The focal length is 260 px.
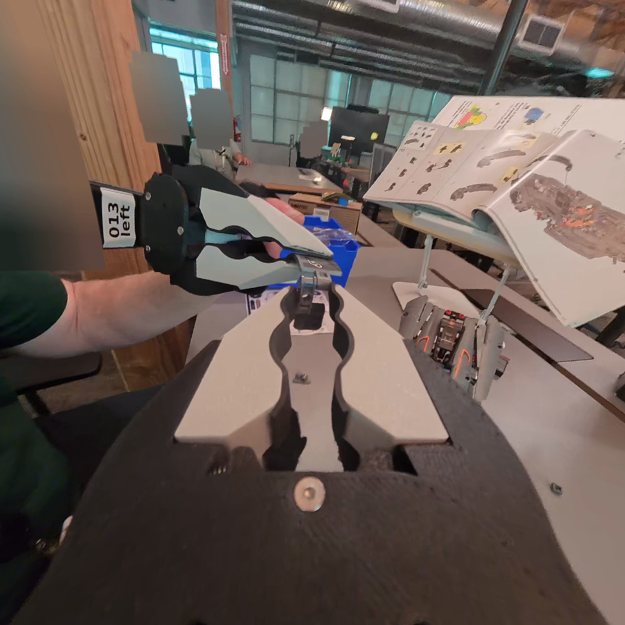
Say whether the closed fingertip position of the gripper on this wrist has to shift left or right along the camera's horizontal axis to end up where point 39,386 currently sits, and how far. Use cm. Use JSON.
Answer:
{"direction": "left", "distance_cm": 49.6}

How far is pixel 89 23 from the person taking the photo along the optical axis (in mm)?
414

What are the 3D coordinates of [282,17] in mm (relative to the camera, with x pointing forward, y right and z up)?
(4183, -486, 4708)

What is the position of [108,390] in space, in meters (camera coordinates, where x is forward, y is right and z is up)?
(1.254, -0.974, -0.371)

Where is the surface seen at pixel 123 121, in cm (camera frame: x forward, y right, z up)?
(49.3, -35.5, 35.8)

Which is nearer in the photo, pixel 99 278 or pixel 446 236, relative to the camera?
pixel 446 236

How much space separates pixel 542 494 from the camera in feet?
0.877

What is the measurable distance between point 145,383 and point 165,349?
15.3 centimetres

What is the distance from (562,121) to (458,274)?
0.366m

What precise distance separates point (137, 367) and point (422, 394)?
3.040 feet

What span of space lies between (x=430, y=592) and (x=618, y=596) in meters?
0.336

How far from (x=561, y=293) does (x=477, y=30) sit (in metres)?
5.781

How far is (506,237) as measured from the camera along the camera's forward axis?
13.89 inches

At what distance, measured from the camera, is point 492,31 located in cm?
386.6

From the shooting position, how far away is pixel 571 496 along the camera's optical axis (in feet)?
0.879

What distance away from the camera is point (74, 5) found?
1.315 feet

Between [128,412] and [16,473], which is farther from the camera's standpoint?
[128,412]

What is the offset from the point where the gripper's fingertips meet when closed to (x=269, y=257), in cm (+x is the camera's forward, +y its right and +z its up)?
(1.9, -2.9, 2.1)

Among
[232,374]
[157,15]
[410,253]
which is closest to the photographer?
[232,374]

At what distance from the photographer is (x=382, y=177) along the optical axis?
56.7 centimetres

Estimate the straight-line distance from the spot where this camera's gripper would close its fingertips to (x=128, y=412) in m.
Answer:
0.492

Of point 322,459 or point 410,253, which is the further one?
point 410,253

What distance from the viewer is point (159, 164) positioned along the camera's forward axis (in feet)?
2.036

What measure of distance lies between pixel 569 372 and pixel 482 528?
1.828 ft

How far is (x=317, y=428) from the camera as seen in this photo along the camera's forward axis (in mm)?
298

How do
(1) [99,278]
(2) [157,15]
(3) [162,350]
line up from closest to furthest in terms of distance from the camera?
1. (1) [99,278]
2. (3) [162,350]
3. (2) [157,15]

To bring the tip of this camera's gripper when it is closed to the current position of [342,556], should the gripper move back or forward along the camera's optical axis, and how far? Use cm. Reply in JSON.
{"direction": "back", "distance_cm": 11.0}
